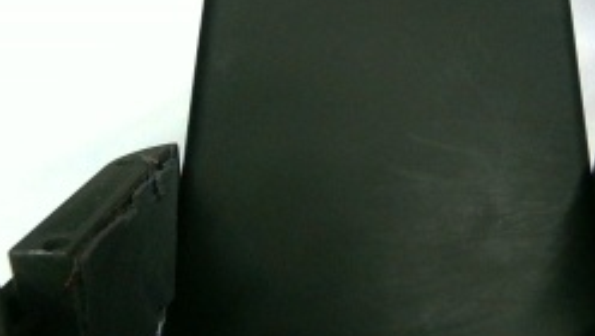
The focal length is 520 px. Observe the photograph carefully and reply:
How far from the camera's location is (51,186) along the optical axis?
0.237 metres

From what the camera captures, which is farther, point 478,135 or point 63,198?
point 63,198

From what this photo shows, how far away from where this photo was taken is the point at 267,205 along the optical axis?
8.6cm

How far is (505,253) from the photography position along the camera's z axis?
0.080 m

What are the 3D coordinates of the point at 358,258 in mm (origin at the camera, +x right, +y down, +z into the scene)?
(10, 14, 82)

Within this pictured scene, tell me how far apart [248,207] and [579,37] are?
25.9cm

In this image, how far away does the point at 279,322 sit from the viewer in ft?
0.264

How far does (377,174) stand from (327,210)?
10 mm

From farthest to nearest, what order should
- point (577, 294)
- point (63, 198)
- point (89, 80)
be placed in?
point (89, 80) → point (63, 198) → point (577, 294)

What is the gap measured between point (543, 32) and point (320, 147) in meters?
0.047

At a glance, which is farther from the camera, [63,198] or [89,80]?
[89,80]

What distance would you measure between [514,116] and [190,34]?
8.97 inches

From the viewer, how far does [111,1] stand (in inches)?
11.82

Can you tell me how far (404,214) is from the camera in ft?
0.272

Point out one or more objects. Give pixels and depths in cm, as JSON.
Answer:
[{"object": "case", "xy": [385, 183], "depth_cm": 8.5}]

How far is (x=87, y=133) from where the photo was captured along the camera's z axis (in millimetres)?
252

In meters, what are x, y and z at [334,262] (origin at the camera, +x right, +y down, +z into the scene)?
(0.006, 0.015, 0.082)

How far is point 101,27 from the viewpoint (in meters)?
0.290
